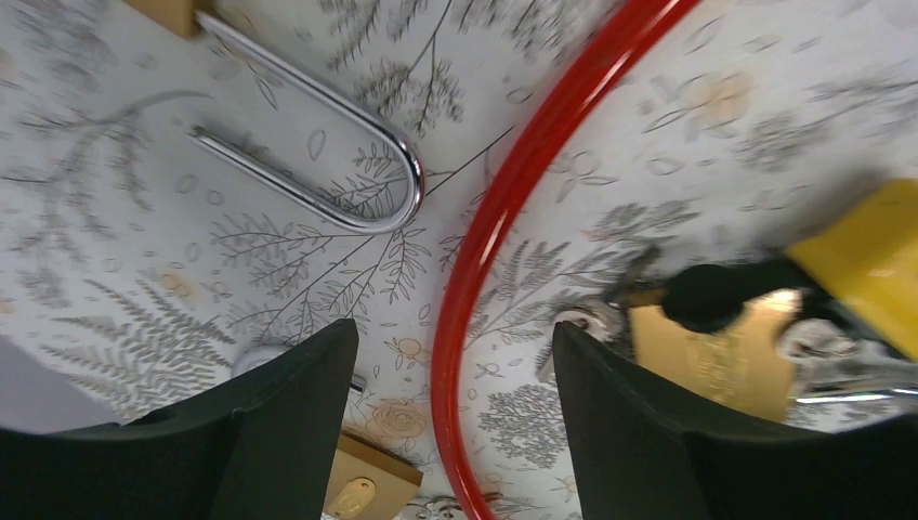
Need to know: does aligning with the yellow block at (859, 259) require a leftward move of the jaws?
No.

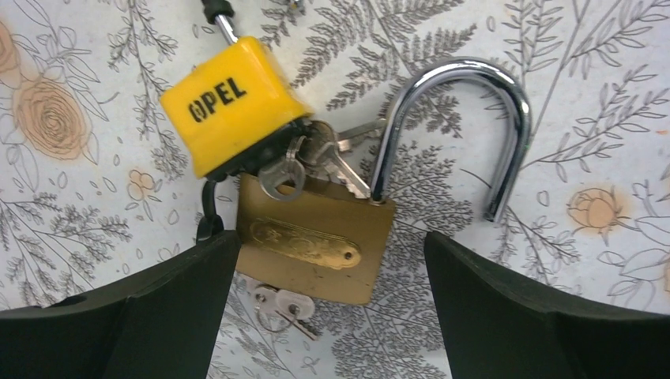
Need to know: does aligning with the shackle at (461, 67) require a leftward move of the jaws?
No.

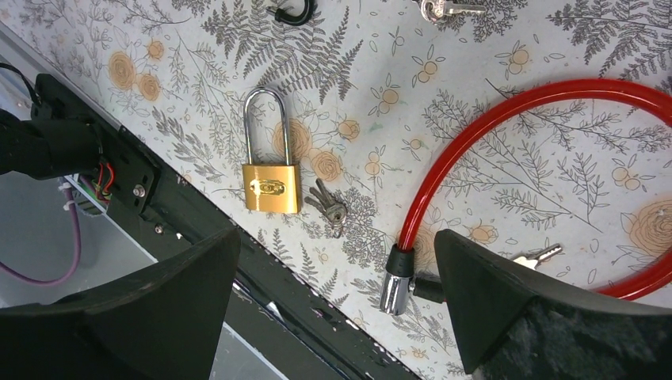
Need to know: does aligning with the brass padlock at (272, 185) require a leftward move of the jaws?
Yes.

